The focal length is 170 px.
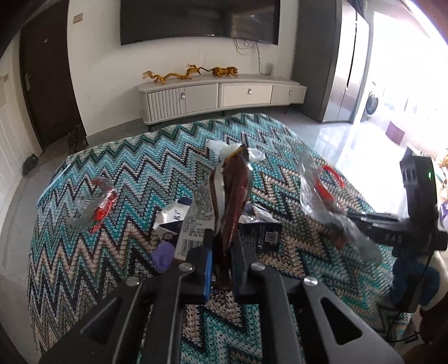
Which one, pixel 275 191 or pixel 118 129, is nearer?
pixel 275 191

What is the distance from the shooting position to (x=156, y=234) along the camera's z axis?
0.193m

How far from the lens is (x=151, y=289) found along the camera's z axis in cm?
6.4

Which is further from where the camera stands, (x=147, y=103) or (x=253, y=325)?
(x=147, y=103)

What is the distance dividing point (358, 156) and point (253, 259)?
186.9 cm

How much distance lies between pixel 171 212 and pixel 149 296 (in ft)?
0.426

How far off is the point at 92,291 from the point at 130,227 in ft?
0.335

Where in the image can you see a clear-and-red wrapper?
(97, 201)

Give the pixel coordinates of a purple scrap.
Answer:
[163, 252]

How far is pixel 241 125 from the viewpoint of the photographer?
39.6cm

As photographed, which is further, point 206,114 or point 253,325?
point 206,114

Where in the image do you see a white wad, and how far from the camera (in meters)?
(227,148), 0.279 meters

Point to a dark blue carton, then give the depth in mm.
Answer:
[260,231], 169 mm

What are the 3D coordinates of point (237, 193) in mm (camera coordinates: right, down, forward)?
(9, 3, 102)

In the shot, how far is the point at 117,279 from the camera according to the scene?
0.145 metres

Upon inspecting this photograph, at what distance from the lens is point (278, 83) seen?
4.869 feet

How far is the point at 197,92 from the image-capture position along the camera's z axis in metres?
1.218

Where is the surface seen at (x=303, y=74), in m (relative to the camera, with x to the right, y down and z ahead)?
(1.014, -1.424, 1.620)

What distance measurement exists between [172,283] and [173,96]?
136.0 cm

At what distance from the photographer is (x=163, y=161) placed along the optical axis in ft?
0.957

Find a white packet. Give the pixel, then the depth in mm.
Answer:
[173,215], 183 mm

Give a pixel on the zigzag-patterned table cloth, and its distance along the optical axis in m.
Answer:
(134,179), 0.257 m

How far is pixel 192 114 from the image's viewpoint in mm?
1331
